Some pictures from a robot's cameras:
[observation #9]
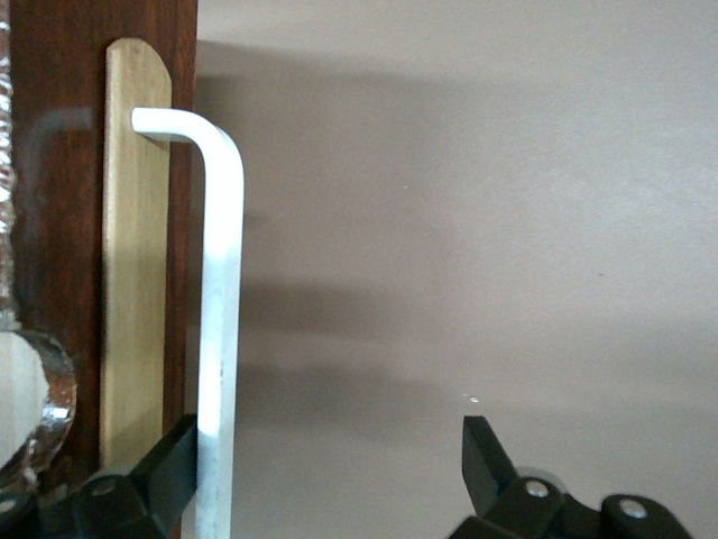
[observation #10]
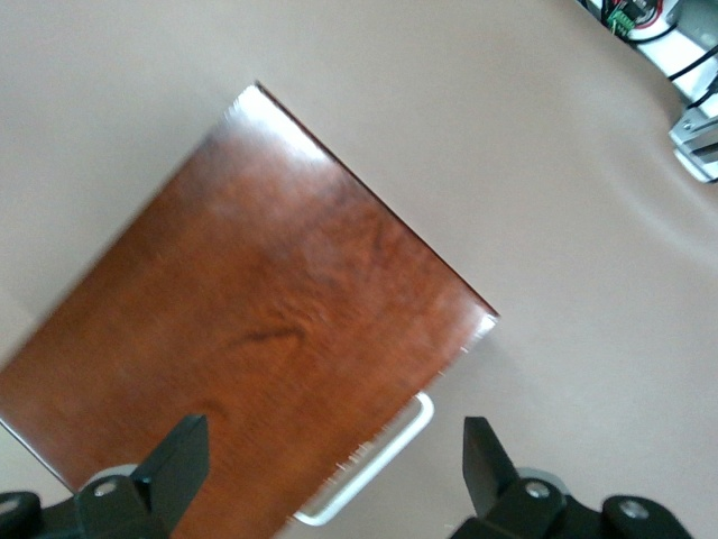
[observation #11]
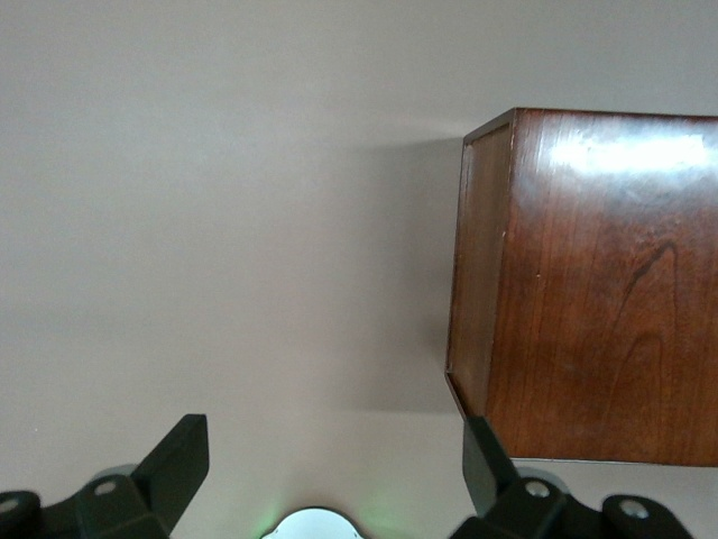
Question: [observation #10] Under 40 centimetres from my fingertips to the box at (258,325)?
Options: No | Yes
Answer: Yes

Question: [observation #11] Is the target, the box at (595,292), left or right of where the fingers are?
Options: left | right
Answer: right

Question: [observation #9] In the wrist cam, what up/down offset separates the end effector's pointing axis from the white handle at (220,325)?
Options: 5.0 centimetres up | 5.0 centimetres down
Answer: 5.0 centimetres up

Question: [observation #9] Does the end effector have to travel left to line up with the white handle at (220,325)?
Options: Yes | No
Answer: Yes

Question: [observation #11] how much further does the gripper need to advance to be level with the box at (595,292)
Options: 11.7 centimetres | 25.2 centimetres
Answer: 25.2 centimetres

